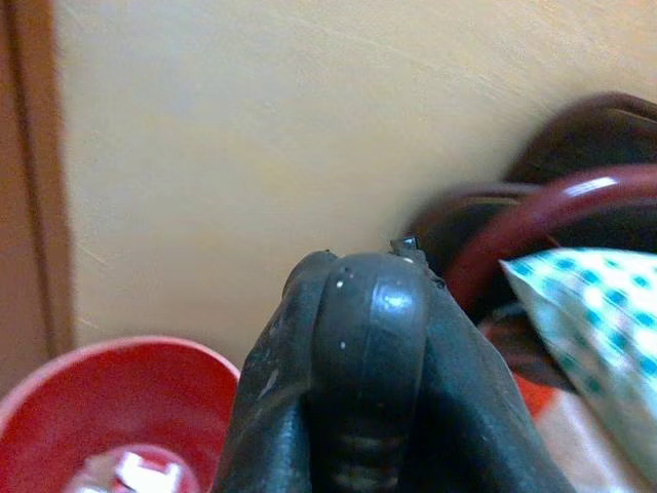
### Between the spot at pixel <615, 291> and the spot at pixel <316, 130>, how much farther out is the latter? Tell me briefly.
By about 81 mm.

### Between the spot at pixel <530, 396> and the spot at pixel <205, 183>, how much farther out is the latter? Tell me briefly.
By about 78 mm.

### Between the spot at pixel <349, 115> and the spot at pixel <195, 245>, how much farther out is the latter? Tell me briefly.
By about 87 mm.

### Is it more than 300 mm from the camera to the spot at pixel <406, 192>?
yep

### How far is the spot at pixel <195, 245> away from the spot at pixel <316, 130>? Tell me briefly.
It's about 217 mm.

### What's the distance between the spot at pixel <615, 291> and the spot at pixel <530, 396>? Tell me briefly.
My estimate is 126 mm.

